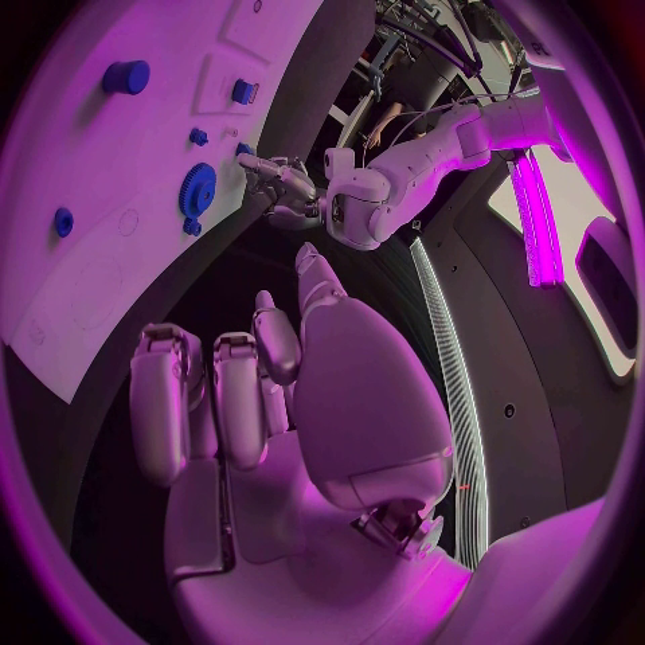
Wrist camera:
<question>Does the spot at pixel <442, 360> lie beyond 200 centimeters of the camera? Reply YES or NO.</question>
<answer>NO</answer>
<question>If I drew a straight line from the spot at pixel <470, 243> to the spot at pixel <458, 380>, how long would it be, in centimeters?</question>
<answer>134.1 centimeters</answer>
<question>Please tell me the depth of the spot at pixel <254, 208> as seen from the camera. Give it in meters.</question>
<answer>0.434 meters</answer>
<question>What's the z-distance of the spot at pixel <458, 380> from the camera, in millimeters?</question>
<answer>1201 millimeters</answer>
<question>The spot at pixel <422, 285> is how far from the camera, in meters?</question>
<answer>2.156 meters</answer>
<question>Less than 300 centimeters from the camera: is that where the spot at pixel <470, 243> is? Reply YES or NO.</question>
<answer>YES</answer>
